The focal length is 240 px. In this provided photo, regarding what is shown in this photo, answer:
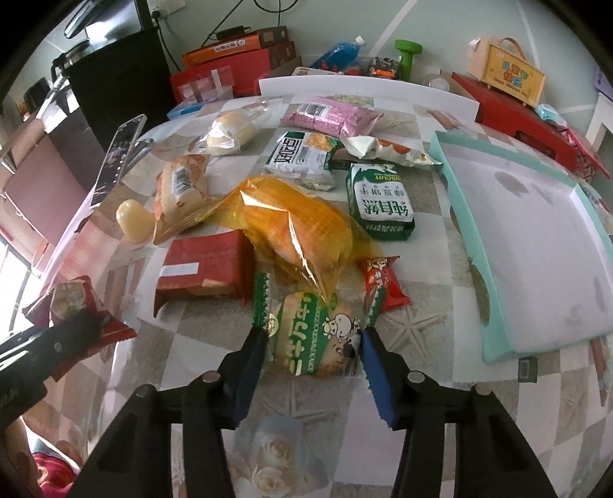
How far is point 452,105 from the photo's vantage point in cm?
28.3

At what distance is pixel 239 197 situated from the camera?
135 mm

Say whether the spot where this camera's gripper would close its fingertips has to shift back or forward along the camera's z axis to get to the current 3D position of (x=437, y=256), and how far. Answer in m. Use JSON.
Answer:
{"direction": "forward", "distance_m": 0.028}

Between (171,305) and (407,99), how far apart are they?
1.462 ft

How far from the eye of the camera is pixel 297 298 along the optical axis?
12.1cm

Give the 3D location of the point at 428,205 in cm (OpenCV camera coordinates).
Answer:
(10.3, -5.6, 18.3)

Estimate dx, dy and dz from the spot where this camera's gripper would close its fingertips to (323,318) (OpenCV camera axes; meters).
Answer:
(0.005, -0.012, -0.014)

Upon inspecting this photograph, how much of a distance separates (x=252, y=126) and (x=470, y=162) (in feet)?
0.847

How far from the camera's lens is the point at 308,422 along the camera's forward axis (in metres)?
0.113

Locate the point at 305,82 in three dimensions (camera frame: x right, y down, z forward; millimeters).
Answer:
(-8, -331, 318)

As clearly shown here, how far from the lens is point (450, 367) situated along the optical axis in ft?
0.389

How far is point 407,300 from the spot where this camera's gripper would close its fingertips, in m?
0.065

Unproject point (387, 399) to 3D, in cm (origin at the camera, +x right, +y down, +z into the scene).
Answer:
(2.6, 4.4, 6.9)

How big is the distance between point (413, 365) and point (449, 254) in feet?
0.293

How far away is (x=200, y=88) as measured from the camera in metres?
0.364

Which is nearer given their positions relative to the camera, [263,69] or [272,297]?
[272,297]

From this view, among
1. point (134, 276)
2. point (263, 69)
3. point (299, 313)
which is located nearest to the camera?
point (299, 313)

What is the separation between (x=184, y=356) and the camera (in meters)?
0.136

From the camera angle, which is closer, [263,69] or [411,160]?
[411,160]

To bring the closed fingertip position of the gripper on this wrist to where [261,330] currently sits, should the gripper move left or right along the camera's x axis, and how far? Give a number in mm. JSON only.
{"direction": "left", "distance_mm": 25}

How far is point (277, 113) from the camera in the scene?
11.14 inches

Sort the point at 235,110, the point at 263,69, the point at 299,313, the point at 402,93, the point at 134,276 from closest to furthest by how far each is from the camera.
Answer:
1. the point at 299,313
2. the point at 134,276
3. the point at 235,110
4. the point at 402,93
5. the point at 263,69

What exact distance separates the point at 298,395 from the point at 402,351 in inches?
2.62

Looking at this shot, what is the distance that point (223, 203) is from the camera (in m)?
0.139

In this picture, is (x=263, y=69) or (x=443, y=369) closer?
(x=443, y=369)

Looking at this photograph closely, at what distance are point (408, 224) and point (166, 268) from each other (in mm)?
172

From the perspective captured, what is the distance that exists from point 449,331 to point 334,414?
0.291 feet
